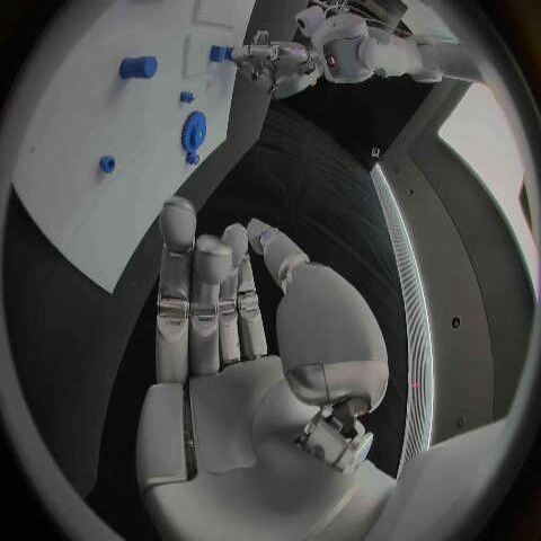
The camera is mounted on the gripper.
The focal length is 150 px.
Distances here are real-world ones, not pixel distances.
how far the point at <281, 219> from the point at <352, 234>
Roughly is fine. Straight line: 0.76 metres.
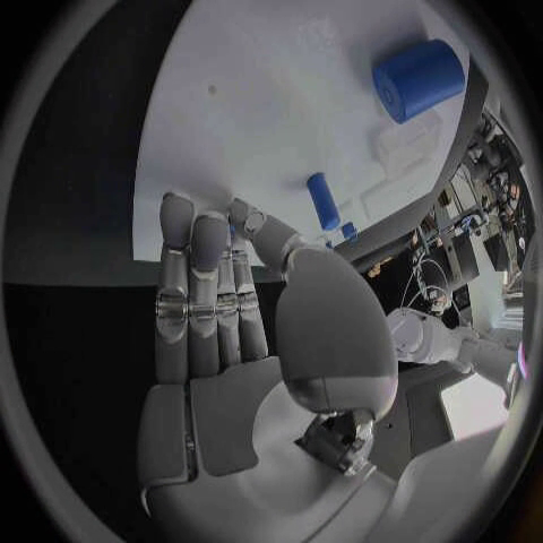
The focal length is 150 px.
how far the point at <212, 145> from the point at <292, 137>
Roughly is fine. Straight line: 0.05 metres.
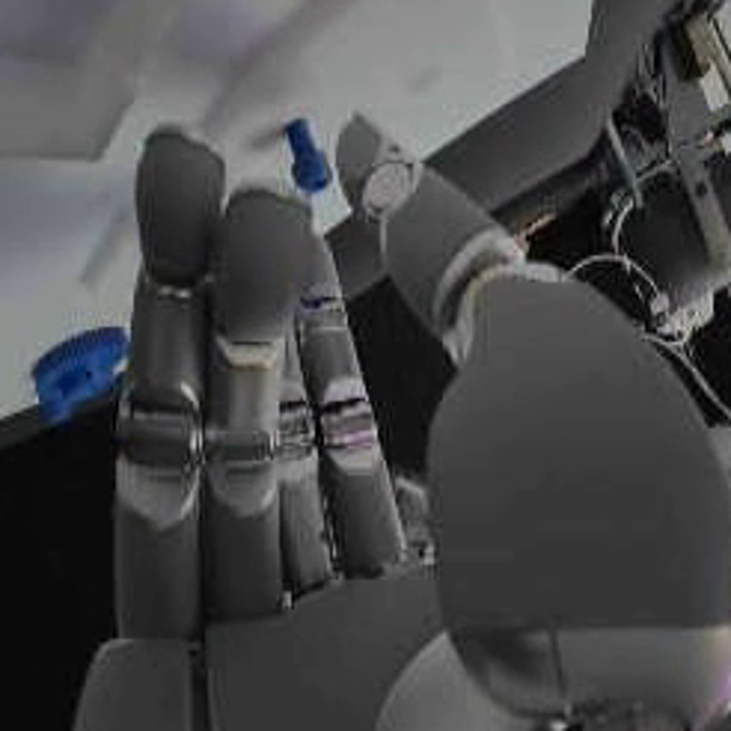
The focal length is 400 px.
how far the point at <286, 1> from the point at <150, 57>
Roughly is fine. Straight line: 0.04 metres.
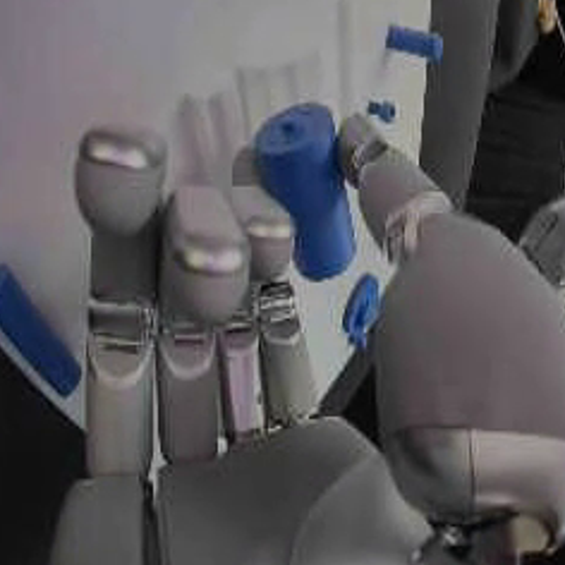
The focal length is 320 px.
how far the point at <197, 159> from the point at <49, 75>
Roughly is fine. Straight line: 0.07 metres.
